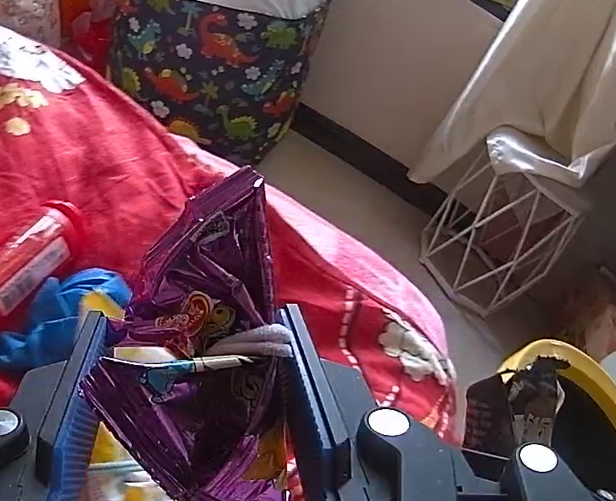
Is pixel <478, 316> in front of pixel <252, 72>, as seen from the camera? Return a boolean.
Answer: false
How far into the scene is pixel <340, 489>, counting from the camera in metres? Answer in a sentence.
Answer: From the look of it, pixel <340, 489> is 0.073 m from the camera.
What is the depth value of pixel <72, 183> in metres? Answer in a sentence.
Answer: Seen from the camera, pixel <72, 183> lies at a depth of 0.292 m.
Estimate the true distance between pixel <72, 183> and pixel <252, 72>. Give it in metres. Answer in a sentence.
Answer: The 3D distance between pixel <72, 183> and pixel <252, 72> comes to 0.886 m.
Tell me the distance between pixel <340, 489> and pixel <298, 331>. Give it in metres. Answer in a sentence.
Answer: Pixel <298, 331> lies at a distance from pixel <340, 489> of about 0.041 m.
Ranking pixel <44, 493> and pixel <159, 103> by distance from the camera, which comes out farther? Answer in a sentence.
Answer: Between pixel <44, 493> and pixel <159, 103>, the more distant from the lens is pixel <159, 103>.
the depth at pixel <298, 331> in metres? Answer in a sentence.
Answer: Seen from the camera, pixel <298, 331> lies at a depth of 0.108 m.
